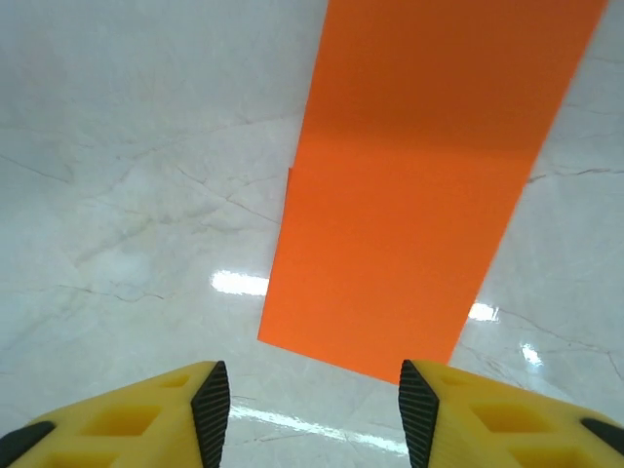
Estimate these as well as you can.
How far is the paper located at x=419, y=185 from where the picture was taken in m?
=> 0.169 metres
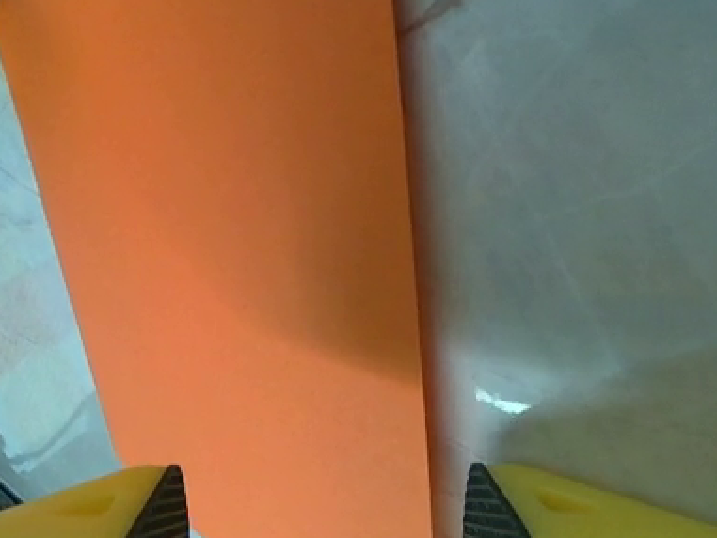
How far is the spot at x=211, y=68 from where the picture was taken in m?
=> 0.091 metres
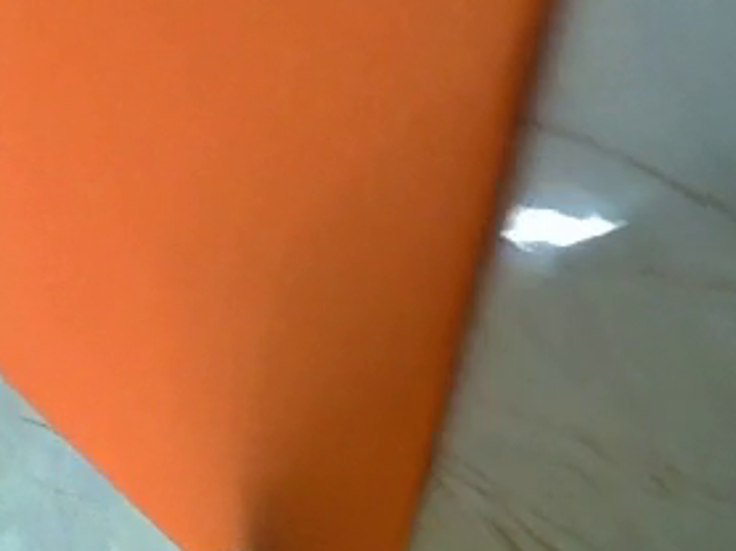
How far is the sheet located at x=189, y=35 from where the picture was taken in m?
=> 0.073 metres
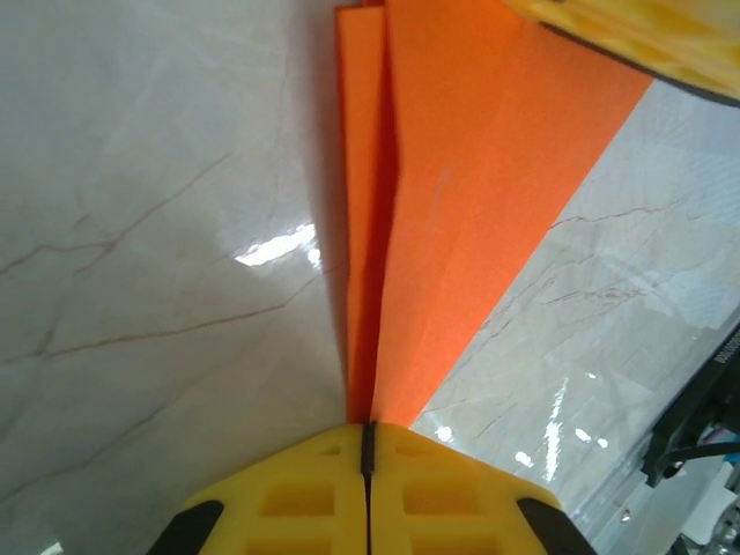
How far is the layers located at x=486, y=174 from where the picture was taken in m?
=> 0.085 metres
